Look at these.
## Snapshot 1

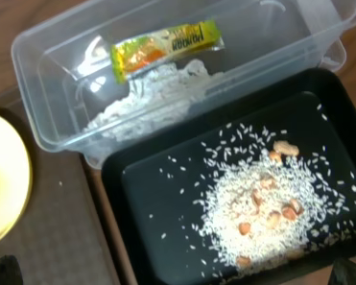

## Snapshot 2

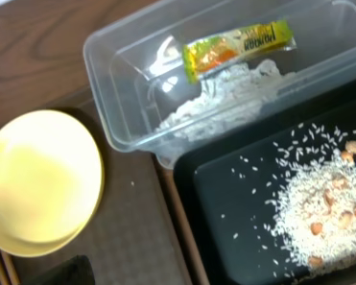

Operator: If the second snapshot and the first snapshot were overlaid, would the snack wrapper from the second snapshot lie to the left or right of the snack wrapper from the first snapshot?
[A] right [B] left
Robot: [A]
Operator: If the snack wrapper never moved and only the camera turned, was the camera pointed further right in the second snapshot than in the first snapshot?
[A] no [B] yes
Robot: [A]
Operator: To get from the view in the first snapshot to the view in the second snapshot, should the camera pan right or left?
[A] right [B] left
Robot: [B]
